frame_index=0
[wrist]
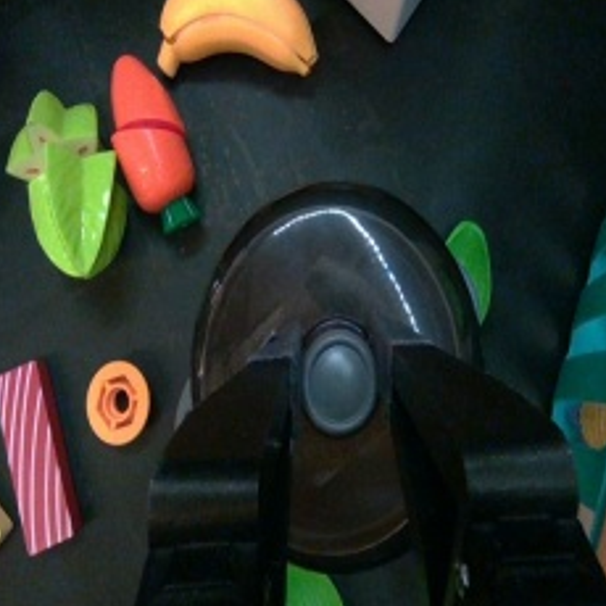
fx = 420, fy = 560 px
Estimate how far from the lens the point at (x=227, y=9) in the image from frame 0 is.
24.5cm
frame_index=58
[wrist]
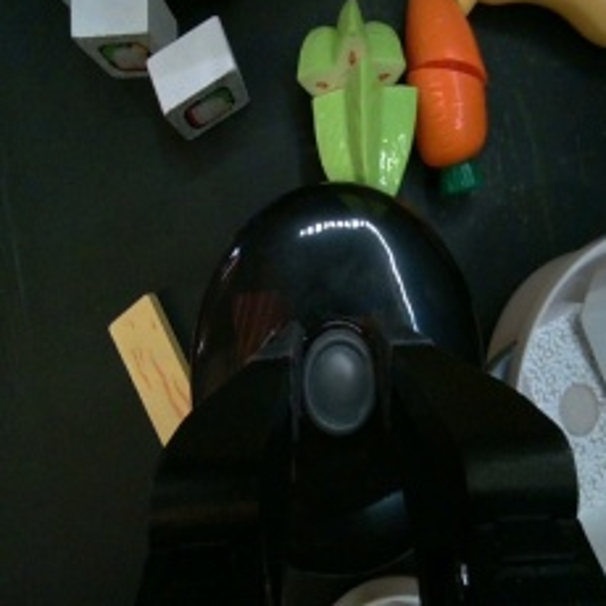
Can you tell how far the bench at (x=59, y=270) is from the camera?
24.2cm
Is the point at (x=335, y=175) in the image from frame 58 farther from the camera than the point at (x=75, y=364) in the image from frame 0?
No
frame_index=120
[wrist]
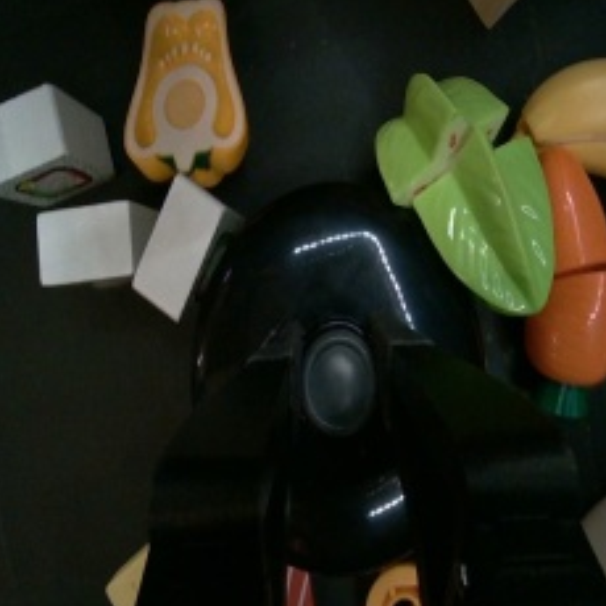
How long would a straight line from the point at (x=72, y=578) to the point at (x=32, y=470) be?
4.8cm
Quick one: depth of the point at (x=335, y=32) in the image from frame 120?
21.3cm
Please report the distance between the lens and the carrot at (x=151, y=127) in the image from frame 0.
23.8cm
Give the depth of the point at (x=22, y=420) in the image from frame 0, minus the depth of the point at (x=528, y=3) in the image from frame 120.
3.3cm
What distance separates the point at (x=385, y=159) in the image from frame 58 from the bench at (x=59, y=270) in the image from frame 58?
19.0cm
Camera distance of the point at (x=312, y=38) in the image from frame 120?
21.4cm
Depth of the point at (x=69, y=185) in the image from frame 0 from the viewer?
23.0cm
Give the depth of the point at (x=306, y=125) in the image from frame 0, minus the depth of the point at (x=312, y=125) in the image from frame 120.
5.0cm
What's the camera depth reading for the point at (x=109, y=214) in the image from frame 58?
24.1cm
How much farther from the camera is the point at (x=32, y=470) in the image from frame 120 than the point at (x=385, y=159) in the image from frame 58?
3.3cm
